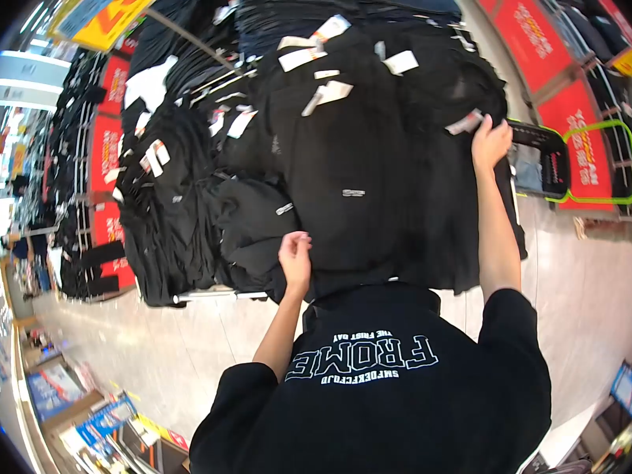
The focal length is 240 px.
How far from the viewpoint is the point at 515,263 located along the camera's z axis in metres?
0.288

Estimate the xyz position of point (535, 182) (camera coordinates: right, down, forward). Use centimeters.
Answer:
(111.7, -28.2, 83.6)

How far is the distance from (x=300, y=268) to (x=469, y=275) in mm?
416

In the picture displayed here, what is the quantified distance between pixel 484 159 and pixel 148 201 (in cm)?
107.1

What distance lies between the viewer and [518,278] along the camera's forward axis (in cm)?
28.1

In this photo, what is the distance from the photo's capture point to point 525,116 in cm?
92.3

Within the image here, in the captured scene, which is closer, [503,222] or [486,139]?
[503,222]

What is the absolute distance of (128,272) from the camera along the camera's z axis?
51.50 inches

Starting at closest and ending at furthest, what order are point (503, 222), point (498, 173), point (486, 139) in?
1. point (503, 222)
2. point (486, 139)
3. point (498, 173)

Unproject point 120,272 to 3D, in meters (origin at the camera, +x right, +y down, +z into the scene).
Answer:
(-1.337, 0.235, 1.251)

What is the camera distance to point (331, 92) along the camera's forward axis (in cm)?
41.7

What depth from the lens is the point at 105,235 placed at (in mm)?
1231

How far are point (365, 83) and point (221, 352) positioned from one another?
2.035 m

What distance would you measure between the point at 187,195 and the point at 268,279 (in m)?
0.404

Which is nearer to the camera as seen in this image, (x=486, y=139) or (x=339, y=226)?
(x=486, y=139)

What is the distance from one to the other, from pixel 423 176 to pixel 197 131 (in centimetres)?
68.9

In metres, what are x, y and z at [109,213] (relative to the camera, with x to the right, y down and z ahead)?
(-1.498, -0.169, 1.277)

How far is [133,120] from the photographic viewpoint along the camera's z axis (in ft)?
2.509

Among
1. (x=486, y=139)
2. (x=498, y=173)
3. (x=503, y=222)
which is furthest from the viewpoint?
(x=498, y=173)

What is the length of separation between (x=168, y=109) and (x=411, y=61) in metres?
0.725

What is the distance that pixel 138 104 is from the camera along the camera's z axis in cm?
74.1

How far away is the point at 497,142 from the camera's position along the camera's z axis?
1.243 feet
